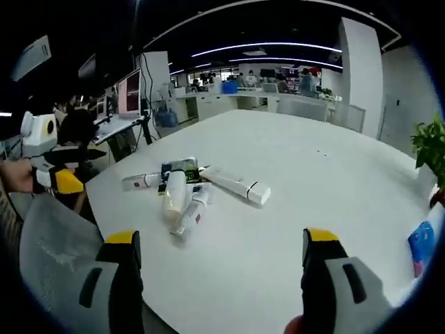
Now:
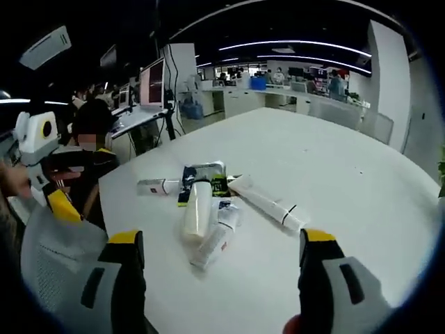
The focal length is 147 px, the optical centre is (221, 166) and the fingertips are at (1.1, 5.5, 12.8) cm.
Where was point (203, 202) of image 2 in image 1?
[178, 186]
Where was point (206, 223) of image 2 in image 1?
[182, 202]
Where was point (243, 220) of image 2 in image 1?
[213, 199]
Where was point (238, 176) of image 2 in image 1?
[207, 166]
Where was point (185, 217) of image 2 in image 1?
[164, 201]
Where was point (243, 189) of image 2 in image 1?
[211, 175]
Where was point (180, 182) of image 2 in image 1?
[159, 176]
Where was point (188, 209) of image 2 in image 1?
[166, 195]
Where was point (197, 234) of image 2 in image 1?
[175, 209]
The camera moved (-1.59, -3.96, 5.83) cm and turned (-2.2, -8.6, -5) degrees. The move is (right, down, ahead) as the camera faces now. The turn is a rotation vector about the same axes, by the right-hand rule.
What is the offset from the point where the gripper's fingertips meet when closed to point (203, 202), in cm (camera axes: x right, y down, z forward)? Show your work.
Match in image 1: (178, 186)
Lens distortion: small
With the camera's turn undone = (178, 186) rotated by (2.2, 8.6, 5) degrees = (200, 177)
Shift in y = 177 - 202 = -25 px
Pixels from centre = 177 - 166 = 11 px
Depth = (focal length * move down - pixels from centre * move ahead) / shift = (147 * (-3.96) - 11 * 5.83) / (-25) = (-582.12 - 64.13) / (-25) = -646.25 / (-25) = 25.9 cm
Right of the camera: about -3.3 cm
Down from the camera: about 6.5 cm
From the fingertips = (right, down, depth) - fingertips = (-3.3, 6.5, 25.9) - (1.1, 5.5, 12.8) = (-4.4, 1.0, 13.1) cm
Between the fingers? no
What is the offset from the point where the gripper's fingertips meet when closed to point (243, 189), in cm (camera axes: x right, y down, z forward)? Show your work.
Match in image 1: (211, 175)
Lens distortion: small
With the camera's turn undone = (211, 175) rotated by (2.2, 8.6, 5) degrees = (233, 169)
Shift in y = 169 - 189 = -20 px
Pixels from centre = 169 - 166 = 3 px
Depth = (focal length * move down - pixels from centre * move ahead) / shift = (147 * (-3.96) - 3 * 5.83) / (-20) = (-582.12 - 17.49) / (-20) = -599.61 / (-20) = 30.0 cm
Right of the camera = (x - centre x) * depth / focal length = (243 - 221) * 30.0 / 147 = 4.5 cm
Down from the camera = (y - centre y) * depth / focal length = (189 - 166) * 30.0 / 147 = 4.7 cm
From the fingertips = (right, down, depth) - fingertips = (4.5, 4.7, 30.0) - (1.1, 5.5, 12.8) = (3.4, -0.8, 17.2) cm
Between the fingers? no
